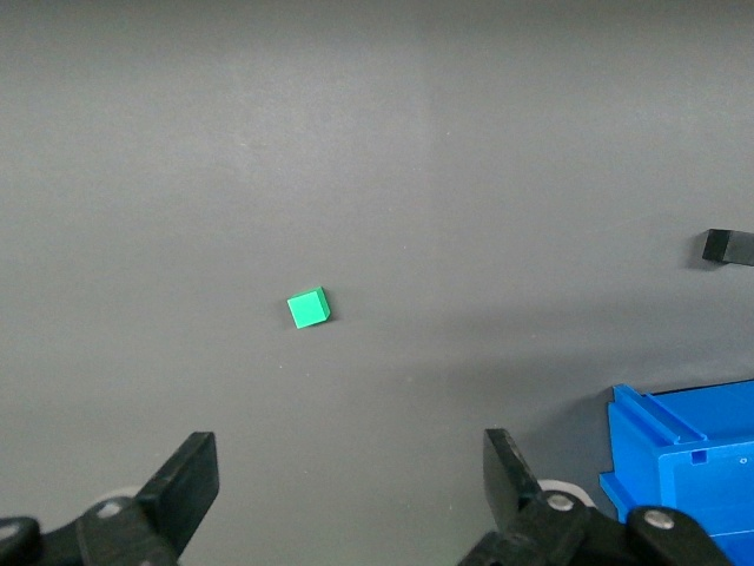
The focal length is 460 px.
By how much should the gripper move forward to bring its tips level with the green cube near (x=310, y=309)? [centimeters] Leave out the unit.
35.7
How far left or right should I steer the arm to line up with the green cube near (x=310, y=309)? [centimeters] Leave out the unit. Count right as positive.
-7.0
